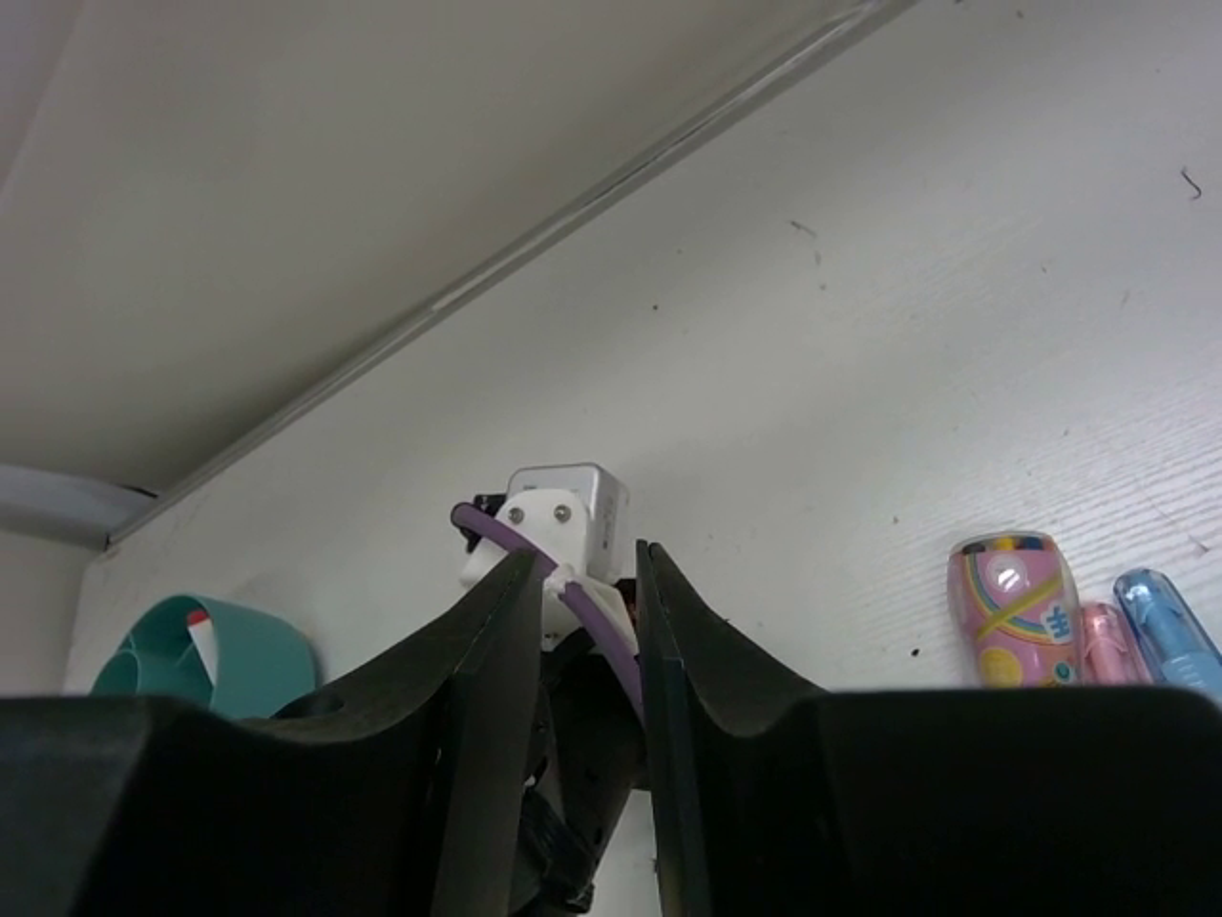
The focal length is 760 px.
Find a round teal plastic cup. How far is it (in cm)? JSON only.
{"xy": [264, 660], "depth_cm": 51.2}
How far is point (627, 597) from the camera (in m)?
0.291
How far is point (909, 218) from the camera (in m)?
0.436
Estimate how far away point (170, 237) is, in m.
0.569
